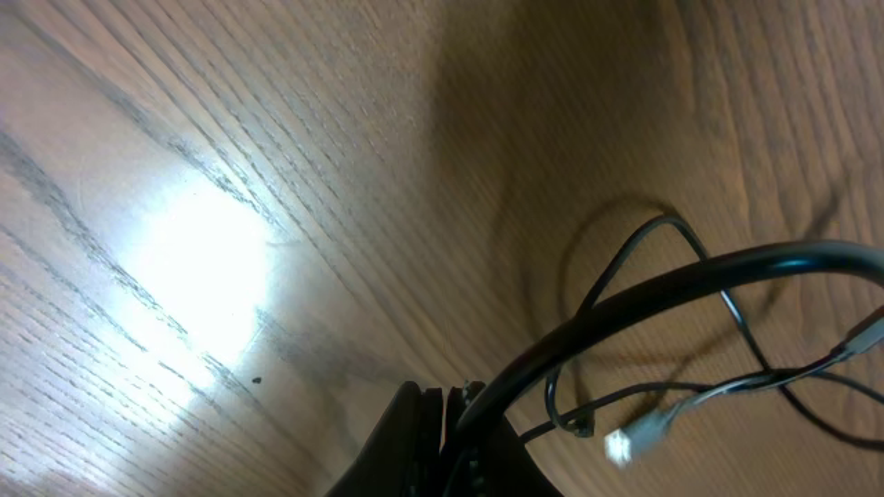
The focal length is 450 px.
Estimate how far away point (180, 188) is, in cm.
18.4
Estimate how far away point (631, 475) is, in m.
0.288
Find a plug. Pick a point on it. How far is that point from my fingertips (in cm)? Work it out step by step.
Where the fingertips would meet: at (440, 408), depth ≈ 9.5 cm
Plug: at (637, 436), depth ≈ 27.8 cm
Forward = object depth − fingertip depth = 27.8 − 9.5 = 18.3 cm
Right of the fingertips ≈ 12.1 cm
Down from the fingertips ≈ 8.3 cm
Total distance = √(forward² + right² + down²) = √(18.3² + 12.1² + 8.3²) = 23.5 cm
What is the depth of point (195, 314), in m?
0.203
